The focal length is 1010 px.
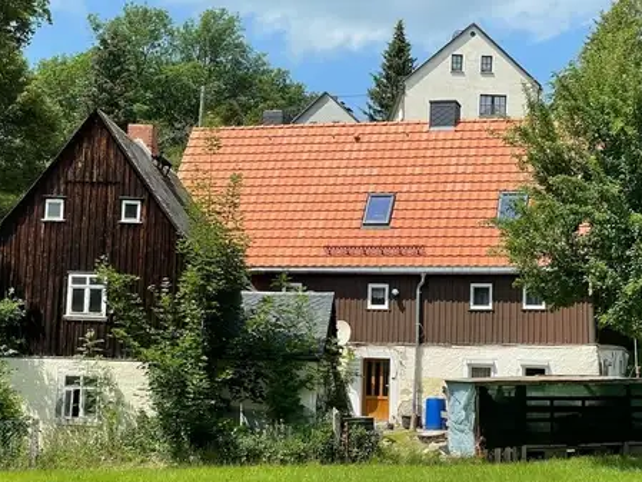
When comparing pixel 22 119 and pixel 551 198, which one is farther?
pixel 22 119

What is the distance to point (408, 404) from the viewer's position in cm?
2869

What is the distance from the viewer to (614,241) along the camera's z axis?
63.2 ft

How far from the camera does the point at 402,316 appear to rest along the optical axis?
2914cm

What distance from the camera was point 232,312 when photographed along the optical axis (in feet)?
75.3

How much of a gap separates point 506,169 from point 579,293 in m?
11.0

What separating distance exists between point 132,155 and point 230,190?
3.85 m

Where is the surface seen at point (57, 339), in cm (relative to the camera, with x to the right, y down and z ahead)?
(-643, 241, 2477)

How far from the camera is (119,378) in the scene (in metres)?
24.2

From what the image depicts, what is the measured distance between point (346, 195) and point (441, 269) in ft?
15.2

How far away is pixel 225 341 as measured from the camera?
22.7m

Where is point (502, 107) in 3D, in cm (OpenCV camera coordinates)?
(1074, -787, 6010)

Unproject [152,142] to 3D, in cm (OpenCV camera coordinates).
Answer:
(-510, -298, 3067)

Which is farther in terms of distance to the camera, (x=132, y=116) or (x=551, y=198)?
(x=132, y=116)

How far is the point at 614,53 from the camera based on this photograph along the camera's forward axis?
2022 centimetres

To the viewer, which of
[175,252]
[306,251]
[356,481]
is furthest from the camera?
[306,251]

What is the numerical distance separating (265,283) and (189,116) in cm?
4667

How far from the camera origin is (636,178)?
19.6m

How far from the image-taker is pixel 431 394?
28.6 meters

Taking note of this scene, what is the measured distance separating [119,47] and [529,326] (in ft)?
122

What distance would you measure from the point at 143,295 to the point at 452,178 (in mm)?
11307

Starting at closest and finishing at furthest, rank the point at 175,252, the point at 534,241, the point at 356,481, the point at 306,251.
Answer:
the point at 356,481, the point at 534,241, the point at 175,252, the point at 306,251

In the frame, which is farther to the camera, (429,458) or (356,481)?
(429,458)
